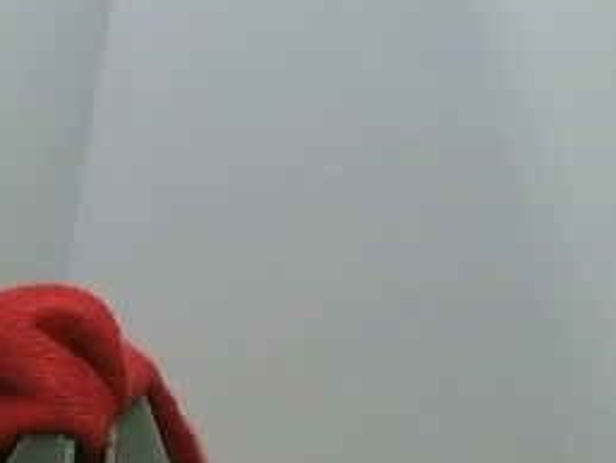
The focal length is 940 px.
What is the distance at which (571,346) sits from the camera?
0.637 metres

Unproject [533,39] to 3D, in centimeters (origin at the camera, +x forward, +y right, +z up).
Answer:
(63.4, 13.9, 12.0)

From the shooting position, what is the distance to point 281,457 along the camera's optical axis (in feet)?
2.222

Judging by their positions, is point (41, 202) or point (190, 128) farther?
point (41, 202)

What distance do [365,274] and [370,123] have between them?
4.00 inches

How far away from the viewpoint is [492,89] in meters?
0.638

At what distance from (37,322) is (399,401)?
0.562 metres

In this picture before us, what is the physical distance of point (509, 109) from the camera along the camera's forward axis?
2.088ft

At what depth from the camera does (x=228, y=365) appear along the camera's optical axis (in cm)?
67.7

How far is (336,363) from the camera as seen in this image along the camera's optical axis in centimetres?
66.6

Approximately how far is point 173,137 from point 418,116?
167 millimetres

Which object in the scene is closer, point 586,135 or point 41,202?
point 586,135

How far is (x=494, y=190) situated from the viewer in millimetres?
640

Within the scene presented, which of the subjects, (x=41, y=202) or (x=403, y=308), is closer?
(x=403, y=308)

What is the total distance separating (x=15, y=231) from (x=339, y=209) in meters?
0.257

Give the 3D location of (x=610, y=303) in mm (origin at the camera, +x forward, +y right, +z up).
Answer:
(632, 187, -47)

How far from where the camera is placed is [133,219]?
0.675 m

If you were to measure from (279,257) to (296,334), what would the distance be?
0.056m

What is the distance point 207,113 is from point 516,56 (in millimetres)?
204

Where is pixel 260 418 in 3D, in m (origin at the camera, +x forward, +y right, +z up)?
(0.678, -0.035, -0.135)

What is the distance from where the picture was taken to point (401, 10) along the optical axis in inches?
25.31
